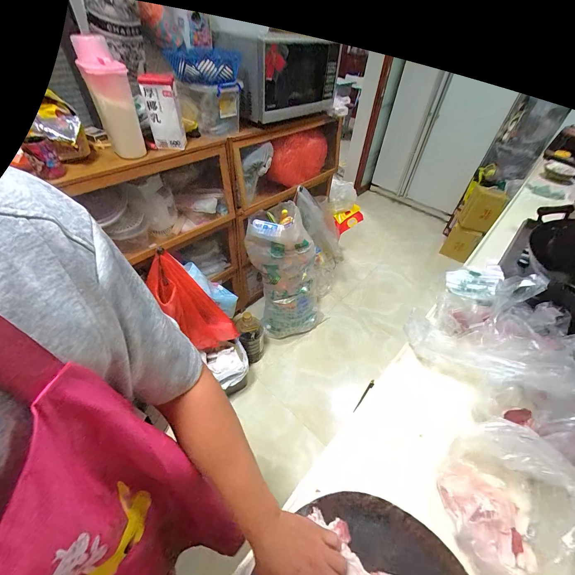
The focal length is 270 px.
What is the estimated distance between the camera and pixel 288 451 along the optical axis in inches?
50.55

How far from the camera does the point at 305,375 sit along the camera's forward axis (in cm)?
157.9

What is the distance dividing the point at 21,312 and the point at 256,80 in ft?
4.151

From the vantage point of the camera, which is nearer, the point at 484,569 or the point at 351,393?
the point at 484,569

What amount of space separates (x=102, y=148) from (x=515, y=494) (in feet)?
4.383

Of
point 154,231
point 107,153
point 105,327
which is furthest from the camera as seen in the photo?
point 154,231

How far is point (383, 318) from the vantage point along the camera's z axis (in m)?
1.898

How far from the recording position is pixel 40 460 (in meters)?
0.168

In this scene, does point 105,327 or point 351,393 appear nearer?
point 105,327

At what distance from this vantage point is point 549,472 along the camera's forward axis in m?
0.415

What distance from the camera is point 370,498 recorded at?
1.517 ft

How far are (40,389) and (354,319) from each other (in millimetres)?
1866

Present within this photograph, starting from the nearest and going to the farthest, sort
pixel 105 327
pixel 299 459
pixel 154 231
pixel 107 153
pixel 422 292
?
pixel 105 327, pixel 107 153, pixel 154 231, pixel 299 459, pixel 422 292

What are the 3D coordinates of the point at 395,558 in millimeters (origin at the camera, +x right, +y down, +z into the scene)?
(165, 412, 412)

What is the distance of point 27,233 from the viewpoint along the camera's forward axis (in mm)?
190

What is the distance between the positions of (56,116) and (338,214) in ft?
5.544

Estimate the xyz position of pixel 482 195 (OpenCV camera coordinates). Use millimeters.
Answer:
(1564, -738, 2169)

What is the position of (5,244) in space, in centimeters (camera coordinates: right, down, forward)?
(-18.6, -2.9, 17.9)

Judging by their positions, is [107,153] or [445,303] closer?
[445,303]

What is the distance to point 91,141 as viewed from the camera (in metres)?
0.852

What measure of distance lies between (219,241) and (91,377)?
1.288 meters

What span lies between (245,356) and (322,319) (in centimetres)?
71.3

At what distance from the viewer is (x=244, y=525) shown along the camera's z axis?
0.359 m
